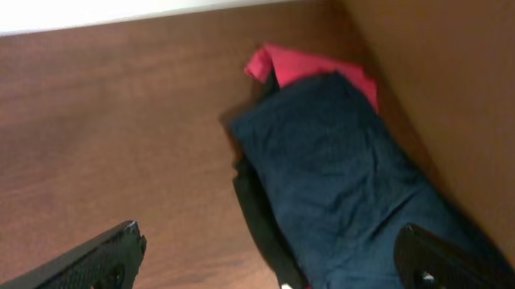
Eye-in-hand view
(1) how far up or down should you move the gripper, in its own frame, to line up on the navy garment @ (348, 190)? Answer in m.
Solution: down: 0.152 metres
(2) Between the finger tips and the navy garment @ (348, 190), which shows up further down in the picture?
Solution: the finger tips
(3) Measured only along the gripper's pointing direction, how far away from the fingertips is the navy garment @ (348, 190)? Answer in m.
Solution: 0.240 metres
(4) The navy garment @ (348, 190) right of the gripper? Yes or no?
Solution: yes
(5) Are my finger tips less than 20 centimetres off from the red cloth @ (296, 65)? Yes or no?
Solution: no
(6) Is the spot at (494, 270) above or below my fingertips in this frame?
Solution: below
